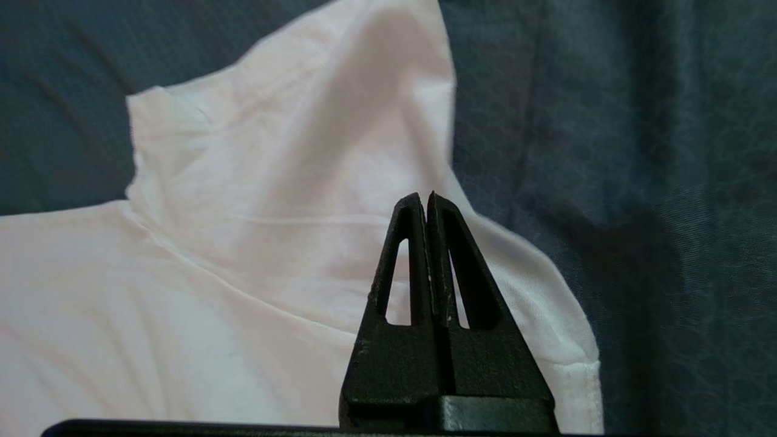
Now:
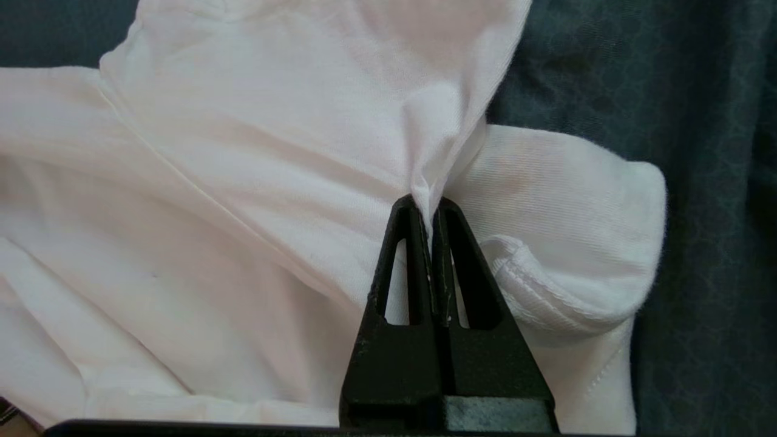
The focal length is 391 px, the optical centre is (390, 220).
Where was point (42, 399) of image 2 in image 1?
out of view
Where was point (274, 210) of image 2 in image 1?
out of view
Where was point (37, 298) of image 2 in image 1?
out of view
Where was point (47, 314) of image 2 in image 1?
out of view
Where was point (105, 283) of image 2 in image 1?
out of view
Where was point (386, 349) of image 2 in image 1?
on the gripper
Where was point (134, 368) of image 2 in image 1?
out of view
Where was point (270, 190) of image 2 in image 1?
out of view
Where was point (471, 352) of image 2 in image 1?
on the gripper
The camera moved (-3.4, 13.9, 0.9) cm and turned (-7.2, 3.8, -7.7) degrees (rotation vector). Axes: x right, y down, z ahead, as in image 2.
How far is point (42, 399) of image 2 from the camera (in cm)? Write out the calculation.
In image 1: out of view, so can't triangulate
Estimated depth: about 20.5 cm
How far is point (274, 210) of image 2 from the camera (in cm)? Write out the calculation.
In image 1: out of view, so can't triangulate
Estimated depth: about 15.7 cm
